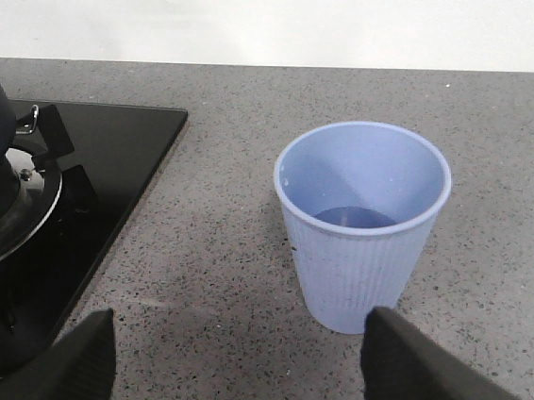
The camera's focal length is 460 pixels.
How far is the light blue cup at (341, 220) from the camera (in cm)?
25.6
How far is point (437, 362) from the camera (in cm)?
8.7
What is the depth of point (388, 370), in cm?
10.2
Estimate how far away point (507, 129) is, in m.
0.40
